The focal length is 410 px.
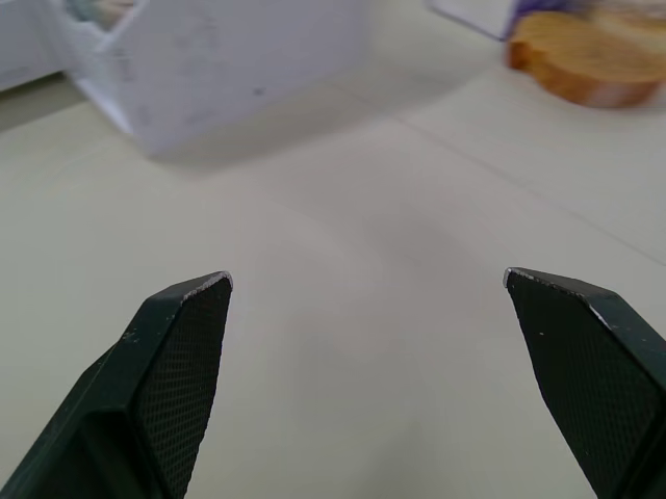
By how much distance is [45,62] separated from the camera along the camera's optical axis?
29.8cm

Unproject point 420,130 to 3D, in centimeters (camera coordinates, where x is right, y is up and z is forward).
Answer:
(6.4, 8.7, 30.1)

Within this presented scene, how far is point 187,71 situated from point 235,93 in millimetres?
41

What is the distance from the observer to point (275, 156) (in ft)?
0.907

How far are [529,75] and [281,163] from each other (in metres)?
0.240

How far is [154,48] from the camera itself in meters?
0.223

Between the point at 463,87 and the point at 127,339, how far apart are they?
34.3cm

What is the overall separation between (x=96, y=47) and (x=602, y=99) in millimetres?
355

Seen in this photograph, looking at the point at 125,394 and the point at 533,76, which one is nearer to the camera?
the point at 125,394

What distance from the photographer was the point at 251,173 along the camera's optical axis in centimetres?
26.6

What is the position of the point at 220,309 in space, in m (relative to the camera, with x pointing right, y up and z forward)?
(-0.026, -0.014, 0.093)

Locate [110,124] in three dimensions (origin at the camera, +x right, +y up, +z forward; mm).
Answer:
(-163, 90, 293)

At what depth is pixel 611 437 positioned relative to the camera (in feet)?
0.213

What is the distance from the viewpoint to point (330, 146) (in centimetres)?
28.6

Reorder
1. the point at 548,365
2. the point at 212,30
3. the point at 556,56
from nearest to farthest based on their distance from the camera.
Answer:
the point at 548,365 → the point at 212,30 → the point at 556,56

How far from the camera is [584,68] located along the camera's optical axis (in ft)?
1.017

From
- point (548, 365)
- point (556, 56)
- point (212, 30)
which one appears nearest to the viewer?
point (548, 365)

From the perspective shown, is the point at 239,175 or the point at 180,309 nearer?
the point at 180,309

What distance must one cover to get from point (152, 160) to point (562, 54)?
32.2cm

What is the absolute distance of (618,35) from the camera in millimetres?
345

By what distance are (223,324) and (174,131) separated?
20.6 cm

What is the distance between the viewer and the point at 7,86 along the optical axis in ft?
0.960

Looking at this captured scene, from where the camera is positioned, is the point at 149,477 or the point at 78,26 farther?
the point at 78,26
